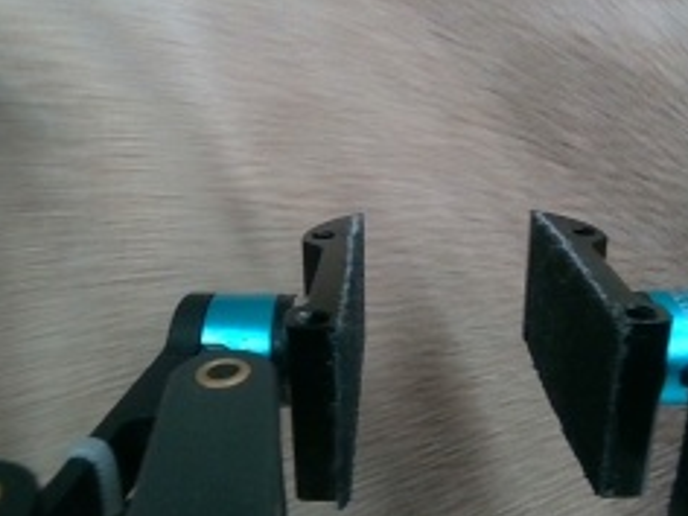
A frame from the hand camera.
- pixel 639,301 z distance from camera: 7.6 cm
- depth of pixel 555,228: 10.1 cm
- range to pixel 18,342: 14.6 cm
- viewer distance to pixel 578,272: 8.6 cm
